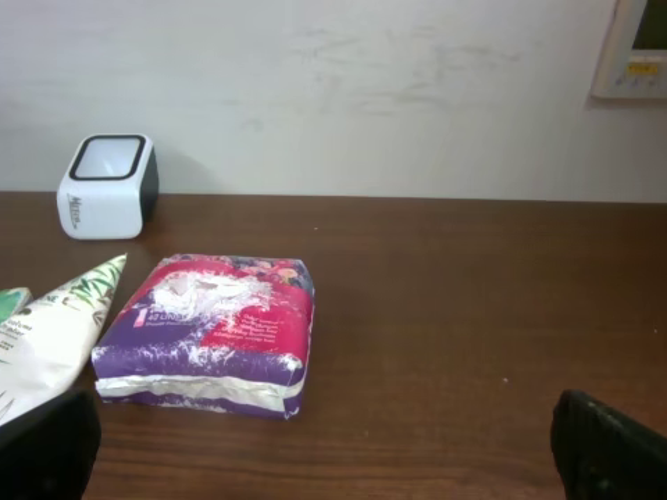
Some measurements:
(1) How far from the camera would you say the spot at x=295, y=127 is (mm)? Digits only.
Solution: 588
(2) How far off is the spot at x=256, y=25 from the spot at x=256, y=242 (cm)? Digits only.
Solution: 26
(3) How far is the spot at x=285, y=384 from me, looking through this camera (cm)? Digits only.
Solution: 28
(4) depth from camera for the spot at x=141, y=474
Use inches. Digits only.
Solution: 10
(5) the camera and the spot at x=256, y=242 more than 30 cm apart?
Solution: yes
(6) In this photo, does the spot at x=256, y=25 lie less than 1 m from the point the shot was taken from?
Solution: yes
